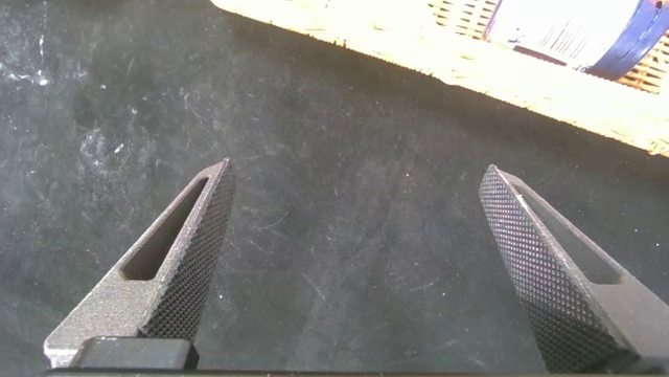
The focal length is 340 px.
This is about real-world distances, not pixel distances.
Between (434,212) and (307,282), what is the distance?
0.367ft

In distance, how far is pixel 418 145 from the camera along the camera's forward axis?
25.2cm

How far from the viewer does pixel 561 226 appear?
9.3 centimetres

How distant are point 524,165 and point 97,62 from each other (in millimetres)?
363

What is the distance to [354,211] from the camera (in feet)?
0.858

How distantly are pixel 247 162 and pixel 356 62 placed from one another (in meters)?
0.117

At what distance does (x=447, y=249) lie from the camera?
0.820 ft

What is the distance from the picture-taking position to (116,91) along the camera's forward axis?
296 millimetres

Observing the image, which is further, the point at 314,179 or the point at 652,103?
the point at 314,179

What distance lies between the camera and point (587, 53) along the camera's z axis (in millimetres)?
187

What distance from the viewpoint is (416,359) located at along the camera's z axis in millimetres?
256

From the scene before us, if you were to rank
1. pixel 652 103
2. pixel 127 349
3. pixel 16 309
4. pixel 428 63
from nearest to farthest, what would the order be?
pixel 127 349 → pixel 652 103 → pixel 428 63 → pixel 16 309

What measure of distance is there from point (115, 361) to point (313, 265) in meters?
0.209

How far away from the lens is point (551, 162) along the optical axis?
0.236 metres

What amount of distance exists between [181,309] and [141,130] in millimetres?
258

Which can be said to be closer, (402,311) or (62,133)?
(402,311)

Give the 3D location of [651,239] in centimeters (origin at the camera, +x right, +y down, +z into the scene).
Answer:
(21.5, 3.2, 22.6)

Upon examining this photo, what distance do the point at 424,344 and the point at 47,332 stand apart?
13.48 inches

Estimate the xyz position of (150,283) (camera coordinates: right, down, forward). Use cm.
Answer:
(-4.2, 2.1, 7.9)

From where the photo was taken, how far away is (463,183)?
247 millimetres

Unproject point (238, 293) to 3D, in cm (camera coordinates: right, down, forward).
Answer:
(-7.7, 8.4, 28.0)

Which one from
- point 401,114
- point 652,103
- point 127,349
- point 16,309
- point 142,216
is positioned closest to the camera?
point 127,349
